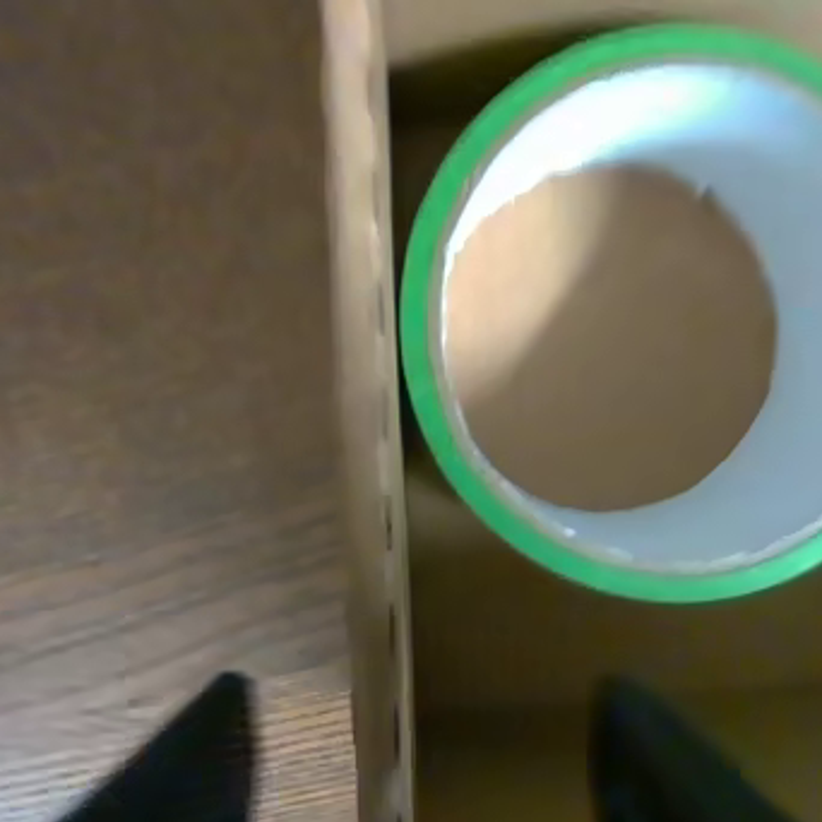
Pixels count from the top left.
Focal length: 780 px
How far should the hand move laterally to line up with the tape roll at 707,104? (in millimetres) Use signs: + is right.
46
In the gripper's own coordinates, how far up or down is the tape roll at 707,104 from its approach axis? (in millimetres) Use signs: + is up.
65
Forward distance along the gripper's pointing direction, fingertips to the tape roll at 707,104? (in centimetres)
6.8
